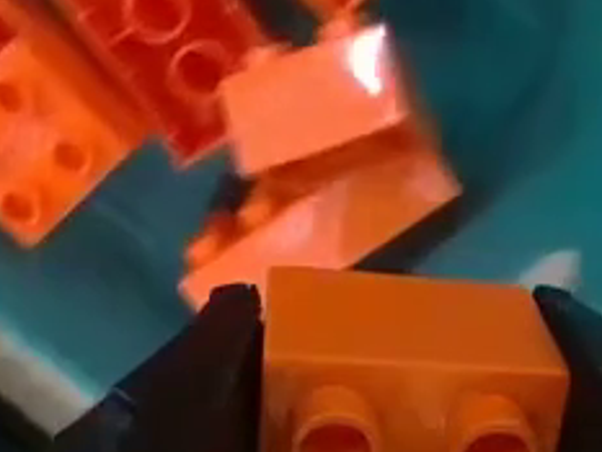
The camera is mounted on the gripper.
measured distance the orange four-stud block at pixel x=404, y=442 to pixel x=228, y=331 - 0.9 in
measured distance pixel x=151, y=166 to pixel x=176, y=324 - 1.6 in
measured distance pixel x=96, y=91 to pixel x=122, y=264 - 2.1 in
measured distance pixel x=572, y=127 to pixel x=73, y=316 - 4.6 in
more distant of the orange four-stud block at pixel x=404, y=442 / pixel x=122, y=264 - Pixel x=122, y=264
